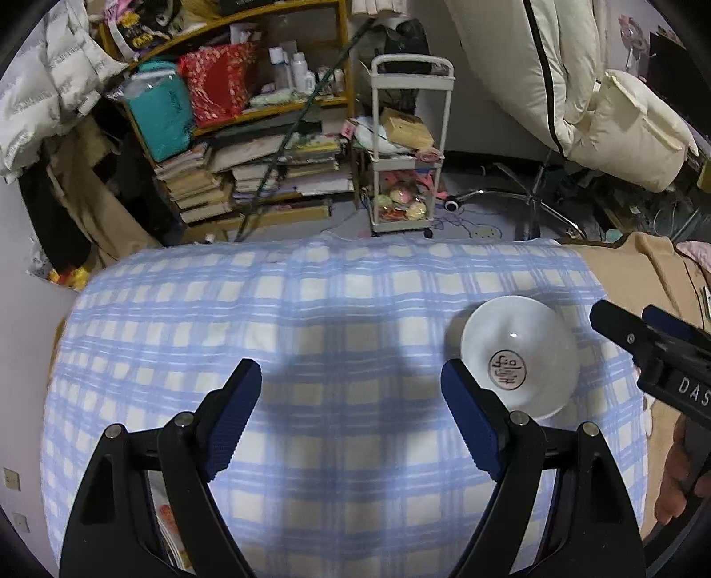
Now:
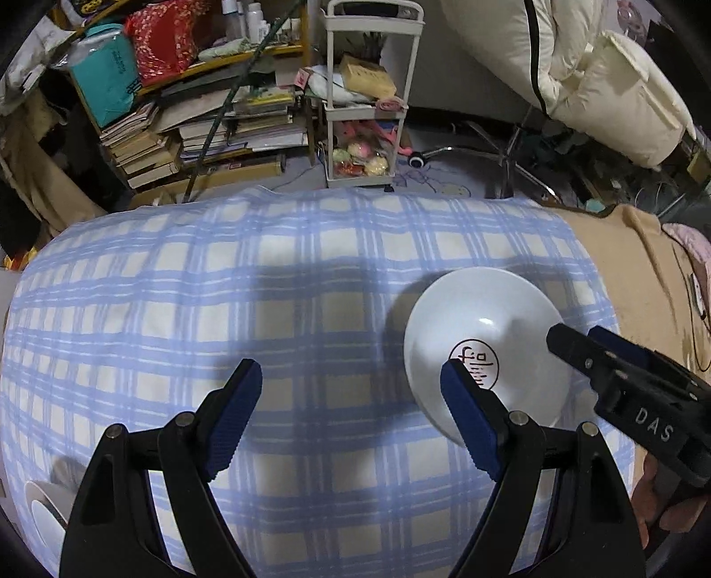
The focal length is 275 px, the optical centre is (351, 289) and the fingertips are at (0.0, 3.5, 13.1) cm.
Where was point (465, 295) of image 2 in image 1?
[500, 316]
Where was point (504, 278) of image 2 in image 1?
[529, 303]
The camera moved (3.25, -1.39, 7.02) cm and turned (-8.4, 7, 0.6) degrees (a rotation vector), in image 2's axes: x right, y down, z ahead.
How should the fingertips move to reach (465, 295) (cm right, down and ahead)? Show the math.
In image 1: (500, 316)
Lens distortion: too large to triangulate
Depth ≈ 16.7 cm
Right of the camera ≈ 7.4 cm
Down from the camera ≈ 0.4 cm
Offset = (right, down, depth) - fingertips = (7.4, 0.4, 16.7) - (0.0, 3.5, 13.1) = (7.4, -3.1, 3.6) cm
Between the fingers? no
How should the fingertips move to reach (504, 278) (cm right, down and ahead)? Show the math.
In image 1: (529, 303)
Lens distortion: too large to triangulate
Depth ≈ 16.2 cm
Right of the camera ≈ 10.1 cm
Down from the camera ≈ -0.7 cm
Offset = (right, down, depth) - fingertips = (10.1, -0.7, 16.2) - (0.0, 3.5, 13.1) = (10.1, -4.2, 3.1) cm
Between the fingers? no
